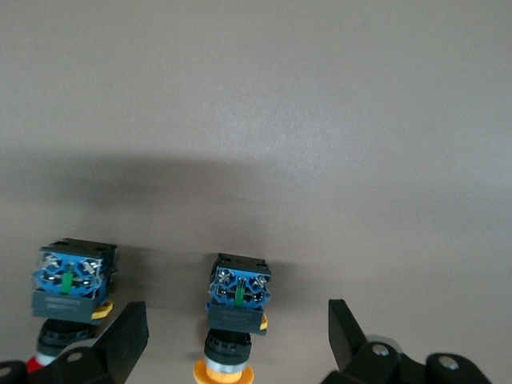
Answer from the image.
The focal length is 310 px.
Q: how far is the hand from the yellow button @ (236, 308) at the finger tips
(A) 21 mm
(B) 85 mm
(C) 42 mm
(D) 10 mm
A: A
